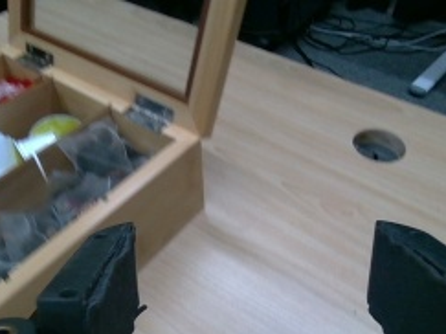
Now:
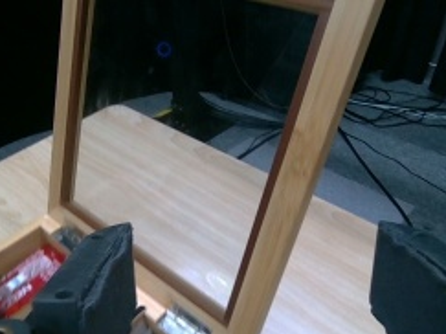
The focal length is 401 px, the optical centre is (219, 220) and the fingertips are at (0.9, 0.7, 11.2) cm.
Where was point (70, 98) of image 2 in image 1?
out of view
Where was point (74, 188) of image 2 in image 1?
[33, 16]
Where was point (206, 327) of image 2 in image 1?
[168, 108]
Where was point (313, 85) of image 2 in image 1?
out of view
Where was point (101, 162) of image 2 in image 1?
out of view
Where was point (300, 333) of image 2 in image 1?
[259, 153]
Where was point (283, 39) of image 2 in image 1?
out of view
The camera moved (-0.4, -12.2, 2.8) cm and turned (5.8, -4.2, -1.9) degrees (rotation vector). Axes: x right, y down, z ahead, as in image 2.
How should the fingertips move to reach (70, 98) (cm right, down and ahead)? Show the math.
In image 1: out of view, so can't triangulate
Depth by eye ≈ 31.2 cm
Right of the camera ≈ -11.7 cm
Down from the camera ≈ -9.6 cm
From the fingertips = (right, down, depth) − fingertips = (-11.7, -9.6, 31.2) − (0.9, 0.7, 11.2) = (-12.6, -10.3, 20.0) cm
Between the fingers? no
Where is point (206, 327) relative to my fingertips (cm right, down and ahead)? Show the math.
In image 1: (168, 108)
Lens distortion: small
With the camera's turn undone = (168, 108) rotated by (-5.8, 4.2, 1.9) degrees = (201, 150)
Shift in y = 150 − 327 = -177 px
Pixels from centre = 150 − 220 = -70 px
Depth = (focal length × move down − pixels from centre × move ahead) / shift = (401 × (-12.2) − (-70) × 2.8) / (-177) = (-4892.2 − (-196)) / (-177) = -4696.2 / (-177) = 26.5 cm
Right of the camera = (x − centre x) × depth / focal length = (206 − 219) × 26.5 / 401 = -0.9 cm
Down from the camera = (y − centre y) × depth / focal length = (327 − 220) × 26.5 / 401 = 7.1 cm
From the fingertips = (right, down, depth) − fingertips = (-0.9, 7.1, 26.5) − (0.9, 0.7, 11.2) = (-1.8, 6.4, 15.3) cm
Between the fingers? no
